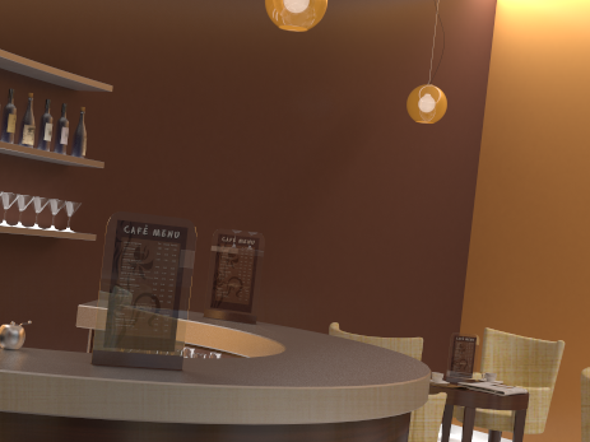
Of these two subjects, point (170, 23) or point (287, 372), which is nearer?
point (287, 372)

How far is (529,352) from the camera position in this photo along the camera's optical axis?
8538 millimetres

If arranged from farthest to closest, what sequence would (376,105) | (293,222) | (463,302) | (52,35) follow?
1. (463,302)
2. (376,105)
3. (293,222)
4. (52,35)

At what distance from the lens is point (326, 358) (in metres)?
3.90

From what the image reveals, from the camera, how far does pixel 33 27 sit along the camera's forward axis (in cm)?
618

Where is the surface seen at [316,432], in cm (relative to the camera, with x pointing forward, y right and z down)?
(315, 6, 59)

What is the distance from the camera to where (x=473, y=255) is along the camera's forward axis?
9.80 meters

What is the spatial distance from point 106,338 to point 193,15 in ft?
15.8

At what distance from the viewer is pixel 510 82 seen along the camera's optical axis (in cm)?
970

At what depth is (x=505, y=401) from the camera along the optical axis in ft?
23.8

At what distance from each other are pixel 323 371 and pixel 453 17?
21.5 ft

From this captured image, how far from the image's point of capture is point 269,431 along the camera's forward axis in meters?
3.02

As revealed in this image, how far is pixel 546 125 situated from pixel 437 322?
1852mm

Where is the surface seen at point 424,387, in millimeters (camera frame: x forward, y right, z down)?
(3691, 418, 540)

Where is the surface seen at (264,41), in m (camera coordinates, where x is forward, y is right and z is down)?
(8.10, -0.22, -1.28)

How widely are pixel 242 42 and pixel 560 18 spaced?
2915mm

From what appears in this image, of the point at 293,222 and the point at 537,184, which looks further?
the point at 537,184

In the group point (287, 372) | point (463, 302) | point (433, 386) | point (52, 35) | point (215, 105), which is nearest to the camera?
point (287, 372)

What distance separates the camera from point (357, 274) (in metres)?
8.99

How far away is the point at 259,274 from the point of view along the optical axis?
16.7 ft

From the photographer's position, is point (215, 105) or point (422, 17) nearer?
point (215, 105)

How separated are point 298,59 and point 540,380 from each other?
116 inches

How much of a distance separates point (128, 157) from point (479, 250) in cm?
380
